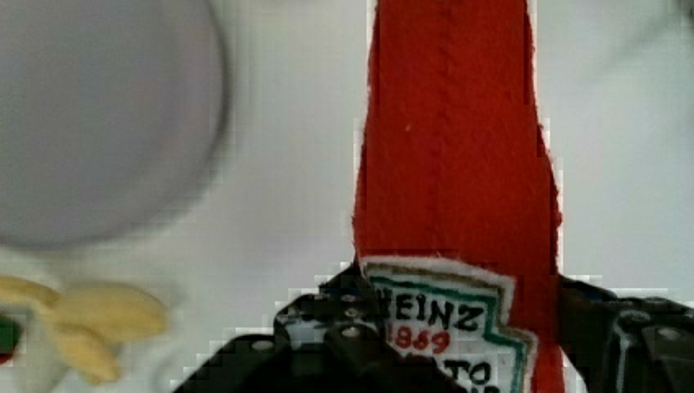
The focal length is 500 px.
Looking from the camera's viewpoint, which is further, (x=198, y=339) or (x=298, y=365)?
(x=198, y=339)

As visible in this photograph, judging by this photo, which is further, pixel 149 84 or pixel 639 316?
pixel 149 84

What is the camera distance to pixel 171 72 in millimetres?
332

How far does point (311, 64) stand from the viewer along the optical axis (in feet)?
1.114

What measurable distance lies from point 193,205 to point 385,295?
23.2 cm

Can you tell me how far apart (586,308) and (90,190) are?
0.307m

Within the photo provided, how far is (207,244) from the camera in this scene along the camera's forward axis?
1.102 feet

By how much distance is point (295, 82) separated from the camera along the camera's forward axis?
33.9 centimetres

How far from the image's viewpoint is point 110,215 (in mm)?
331

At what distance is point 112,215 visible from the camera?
331 millimetres

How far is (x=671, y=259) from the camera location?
1.056 feet

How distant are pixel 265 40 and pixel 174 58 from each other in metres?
0.061

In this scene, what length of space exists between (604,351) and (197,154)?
0.276 metres

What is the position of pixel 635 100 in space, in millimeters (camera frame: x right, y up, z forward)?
(190, 61, 344)

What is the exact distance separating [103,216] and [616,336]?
310mm

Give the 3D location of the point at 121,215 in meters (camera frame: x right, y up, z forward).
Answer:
(-0.153, -0.016, 0.332)

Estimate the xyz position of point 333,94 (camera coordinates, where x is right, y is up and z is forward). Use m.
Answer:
(-0.015, 0.065, 0.339)

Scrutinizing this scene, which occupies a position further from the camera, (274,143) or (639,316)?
(274,143)

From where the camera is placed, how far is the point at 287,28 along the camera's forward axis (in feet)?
1.112

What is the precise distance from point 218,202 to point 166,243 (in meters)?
0.043

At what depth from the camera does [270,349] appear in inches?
3.99
